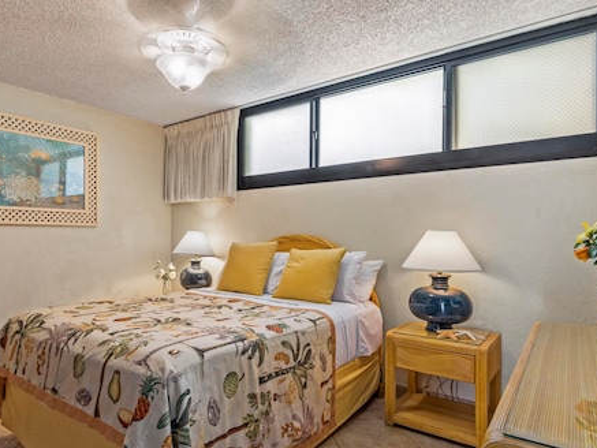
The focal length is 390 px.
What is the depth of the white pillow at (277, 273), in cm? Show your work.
Opposite edges: (283, 251), (270, 295)
Physical span ≈ 36.1 cm
Apparent span = √((283 - 270)² + (295 - 251)²) = 46 px
Distance = focal length · physical span / apparent span = 390 · 36.1 / 46 = 306.1 cm
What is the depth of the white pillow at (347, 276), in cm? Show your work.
Opposite edges: (355, 251), (343, 302)
Physical span ≈ 36.8 cm
Apparent span = √((355 - 343)² + (302 - 251)²) = 52 px
Distance = focal length · physical span / apparent span = 390 · 36.8 / 52 = 276.0 cm
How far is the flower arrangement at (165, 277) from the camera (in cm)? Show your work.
Opposite edges: (168, 262), (168, 293)
Physical span ≈ 34.7 cm
Apparent span = 293 - 262 = 31 px
Distance = focal length · physical span / apparent span = 390 · 34.7 / 31 = 436.5 cm
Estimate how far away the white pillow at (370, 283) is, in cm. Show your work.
Opposite edges: (375, 260), (359, 301)
Physical span ≈ 32.2 cm
Apparent span = √((375 - 359)² + (301 - 260)²) = 44 px
Distance = focal length · physical span / apparent span = 390 · 32.2 / 44 = 285.4 cm
